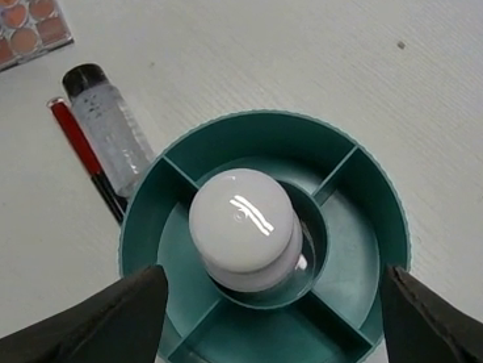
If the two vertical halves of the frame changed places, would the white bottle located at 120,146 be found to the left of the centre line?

no

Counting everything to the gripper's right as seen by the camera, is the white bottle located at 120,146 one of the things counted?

no

